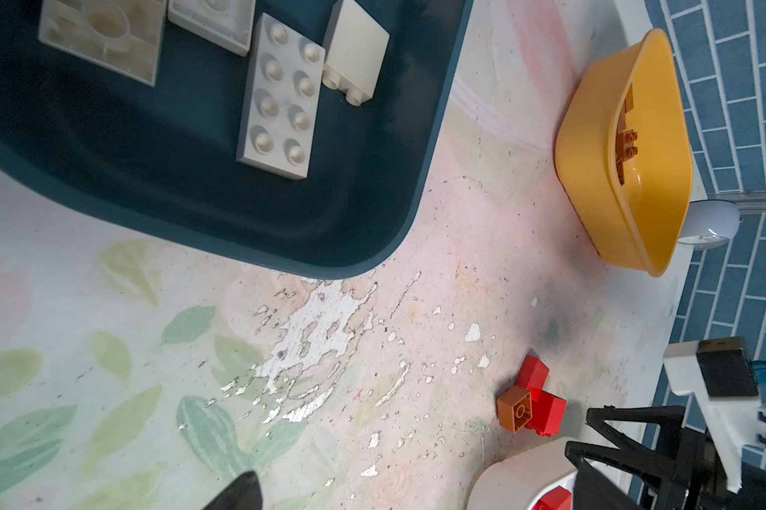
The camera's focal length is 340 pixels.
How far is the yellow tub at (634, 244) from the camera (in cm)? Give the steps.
True span ≈ 22.3 cm
Edge pixels: (604, 59), (645, 270)
Span in pixels = √((645 − 604)² + (270 − 59)²) = 215 px
Depth = focal length × true span ÷ span in pixels = 340 × 22.3 ÷ 215 = 35.3 cm
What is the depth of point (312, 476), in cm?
23.4
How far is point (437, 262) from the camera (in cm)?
27.8
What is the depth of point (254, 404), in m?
0.20
